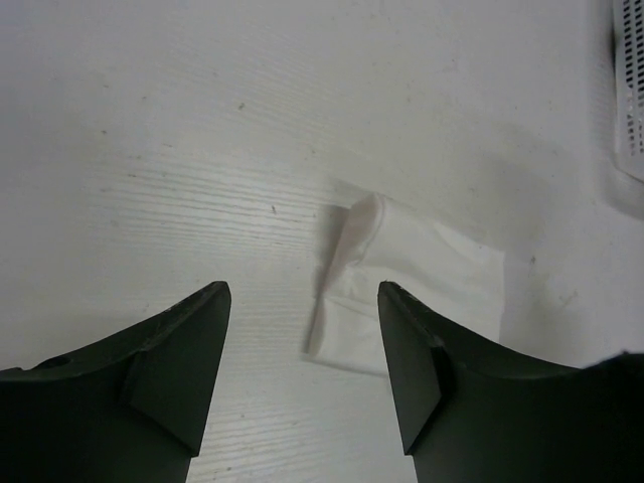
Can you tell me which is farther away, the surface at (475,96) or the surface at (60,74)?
surface at (475,96)
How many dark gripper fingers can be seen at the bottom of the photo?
Two.
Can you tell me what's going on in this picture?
A folded piece of pale cloth lies on a light surface with faint lines and small dark specks. Two dark gripper fingers reach in from the bottom edge, one of them covering part of the cloth. Part of a light object with rows of small dark marks or holes shows at the top right.
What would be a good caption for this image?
A robot gripper hovers near a folded white cloth on a pale surface.
